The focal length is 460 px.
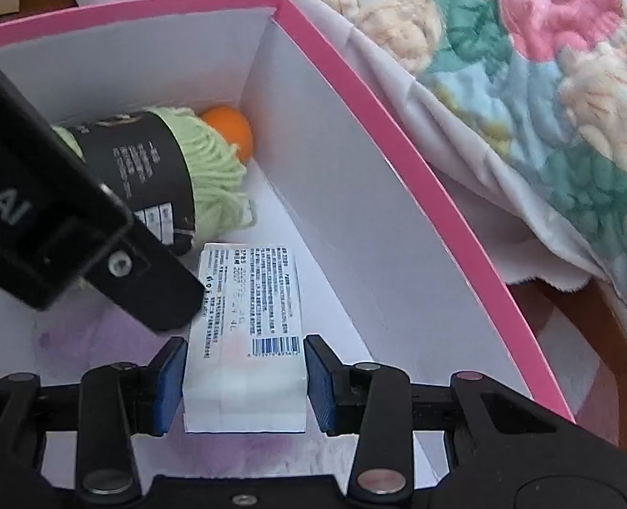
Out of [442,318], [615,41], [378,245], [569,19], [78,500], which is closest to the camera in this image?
[78,500]

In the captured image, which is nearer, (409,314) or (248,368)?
(248,368)

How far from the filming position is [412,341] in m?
0.23

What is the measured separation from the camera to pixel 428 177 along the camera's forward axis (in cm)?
18.7

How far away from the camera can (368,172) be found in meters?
0.21

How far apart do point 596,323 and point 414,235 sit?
114 mm

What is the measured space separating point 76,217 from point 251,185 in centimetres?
22.8

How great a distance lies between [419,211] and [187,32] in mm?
140

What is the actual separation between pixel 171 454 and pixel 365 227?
13.9 cm

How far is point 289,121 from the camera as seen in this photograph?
24.5 cm

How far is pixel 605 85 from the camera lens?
5.66 inches

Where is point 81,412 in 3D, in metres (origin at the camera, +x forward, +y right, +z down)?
(0.071, -0.040, 0.029)

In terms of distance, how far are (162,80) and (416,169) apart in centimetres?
14.0

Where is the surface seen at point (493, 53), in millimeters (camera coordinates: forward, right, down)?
(200, 91, -96)

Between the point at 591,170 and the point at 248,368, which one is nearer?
the point at 248,368

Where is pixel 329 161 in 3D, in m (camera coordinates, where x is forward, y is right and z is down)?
(0.232, 0.009, -0.047)

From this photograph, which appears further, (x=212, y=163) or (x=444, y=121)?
(x=444, y=121)

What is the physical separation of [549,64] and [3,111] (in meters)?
0.20

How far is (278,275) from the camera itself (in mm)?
154

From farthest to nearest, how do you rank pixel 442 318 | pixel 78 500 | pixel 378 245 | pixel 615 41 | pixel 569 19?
pixel 378 245 > pixel 442 318 > pixel 569 19 > pixel 615 41 > pixel 78 500

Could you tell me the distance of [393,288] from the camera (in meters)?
0.23

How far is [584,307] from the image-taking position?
0.22 meters

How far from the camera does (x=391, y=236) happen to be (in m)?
0.21
